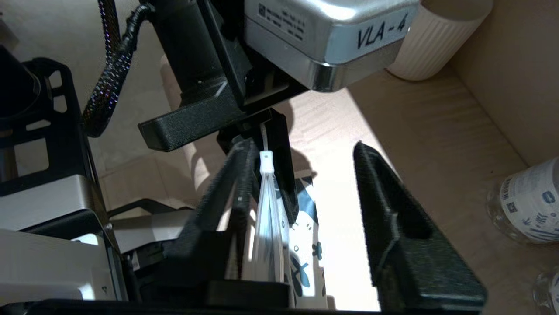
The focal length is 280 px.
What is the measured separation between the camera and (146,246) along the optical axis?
749mm

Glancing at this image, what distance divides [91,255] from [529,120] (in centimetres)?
51.9

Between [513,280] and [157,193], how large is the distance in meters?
1.056

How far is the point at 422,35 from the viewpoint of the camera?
0.298 metres

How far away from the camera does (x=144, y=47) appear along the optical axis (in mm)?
1335

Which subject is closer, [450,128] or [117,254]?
[450,128]

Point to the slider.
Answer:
(265, 160)

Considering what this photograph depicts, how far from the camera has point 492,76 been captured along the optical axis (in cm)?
32.7

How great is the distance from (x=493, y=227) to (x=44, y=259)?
1.424 feet

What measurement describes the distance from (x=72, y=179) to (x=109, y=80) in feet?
1.078

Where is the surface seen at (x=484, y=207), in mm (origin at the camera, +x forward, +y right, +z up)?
(302, 216, -53)

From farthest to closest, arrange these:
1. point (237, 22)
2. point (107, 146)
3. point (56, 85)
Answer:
point (107, 146) > point (56, 85) > point (237, 22)

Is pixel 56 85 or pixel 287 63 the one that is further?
pixel 56 85

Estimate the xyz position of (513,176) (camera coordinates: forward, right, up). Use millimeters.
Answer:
(278, 228, -18)

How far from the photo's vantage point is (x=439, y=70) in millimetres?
356

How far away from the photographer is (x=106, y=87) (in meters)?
0.124

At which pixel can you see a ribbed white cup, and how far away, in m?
(437,40), 0.297 m

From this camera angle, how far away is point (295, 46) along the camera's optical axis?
84 mm

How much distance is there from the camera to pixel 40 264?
23.7 centimetres
